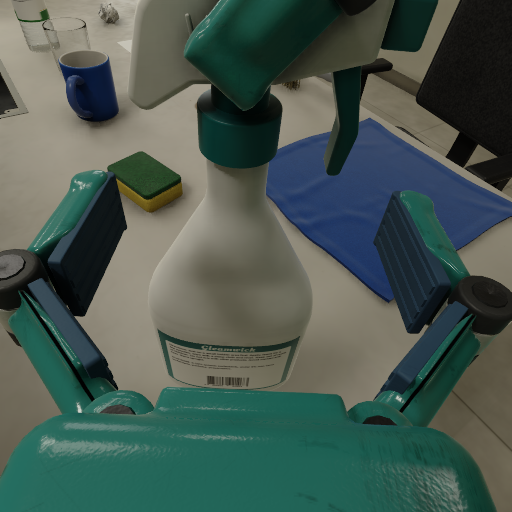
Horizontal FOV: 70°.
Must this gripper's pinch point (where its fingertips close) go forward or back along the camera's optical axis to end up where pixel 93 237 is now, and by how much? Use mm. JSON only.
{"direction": "back", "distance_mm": 24}

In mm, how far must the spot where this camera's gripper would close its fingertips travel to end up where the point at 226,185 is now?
25

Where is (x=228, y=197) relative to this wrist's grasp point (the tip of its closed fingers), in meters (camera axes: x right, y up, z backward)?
(-0.011, 0.008, -0.023)

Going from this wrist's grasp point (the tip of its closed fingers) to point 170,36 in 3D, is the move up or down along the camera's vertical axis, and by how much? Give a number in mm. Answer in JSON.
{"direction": "up", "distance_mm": 50}

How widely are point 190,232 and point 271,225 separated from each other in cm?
4.0

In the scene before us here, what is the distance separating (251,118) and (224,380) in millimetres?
194

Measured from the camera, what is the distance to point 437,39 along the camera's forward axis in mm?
2313

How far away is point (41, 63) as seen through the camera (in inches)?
31.67

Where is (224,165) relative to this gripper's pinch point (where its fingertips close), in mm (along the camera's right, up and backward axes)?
(-11, 18, -7)

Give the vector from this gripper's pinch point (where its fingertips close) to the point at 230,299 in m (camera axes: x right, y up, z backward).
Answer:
(-0.013, -0.041, -0.064)

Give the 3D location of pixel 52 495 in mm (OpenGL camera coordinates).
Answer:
(-26, -30, -46)

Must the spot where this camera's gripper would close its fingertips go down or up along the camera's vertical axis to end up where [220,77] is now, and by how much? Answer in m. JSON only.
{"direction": "up", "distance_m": 0.035}

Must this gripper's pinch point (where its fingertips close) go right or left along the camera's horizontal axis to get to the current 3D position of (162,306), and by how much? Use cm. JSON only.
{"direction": "left", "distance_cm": 5.3}

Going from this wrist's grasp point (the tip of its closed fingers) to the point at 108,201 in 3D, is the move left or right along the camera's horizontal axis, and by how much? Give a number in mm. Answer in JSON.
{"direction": "left", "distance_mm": 47}

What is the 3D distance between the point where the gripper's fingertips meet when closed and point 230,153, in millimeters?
23

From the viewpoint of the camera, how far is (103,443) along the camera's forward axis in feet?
0.168

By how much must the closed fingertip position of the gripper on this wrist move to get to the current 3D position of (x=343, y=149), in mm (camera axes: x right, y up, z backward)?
(36, 25, -11)

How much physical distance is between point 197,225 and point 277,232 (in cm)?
4.0

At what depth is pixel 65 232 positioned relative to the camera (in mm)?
101

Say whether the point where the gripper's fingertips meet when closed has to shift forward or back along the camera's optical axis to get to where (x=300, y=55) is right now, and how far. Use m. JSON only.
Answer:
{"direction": "back", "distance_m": 0.019}
